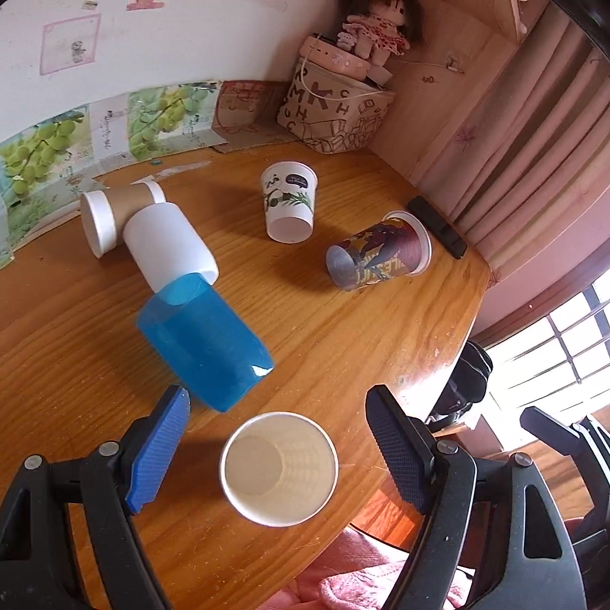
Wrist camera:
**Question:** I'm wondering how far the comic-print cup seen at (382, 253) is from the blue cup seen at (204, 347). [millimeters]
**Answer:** 214 millimeters

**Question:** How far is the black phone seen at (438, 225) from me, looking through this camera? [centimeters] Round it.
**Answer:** Maybe 49 centimeters.

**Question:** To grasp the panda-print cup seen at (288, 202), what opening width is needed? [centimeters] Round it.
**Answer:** Somewhere near 6 centimeters.

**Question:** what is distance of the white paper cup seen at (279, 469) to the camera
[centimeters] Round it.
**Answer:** Approximately 22 centimeters.

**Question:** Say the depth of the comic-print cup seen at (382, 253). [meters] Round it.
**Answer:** Roughly 0.30 meters from the viewpoint.

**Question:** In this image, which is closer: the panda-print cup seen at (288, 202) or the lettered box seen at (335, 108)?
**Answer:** The panda-print cup sits closer.

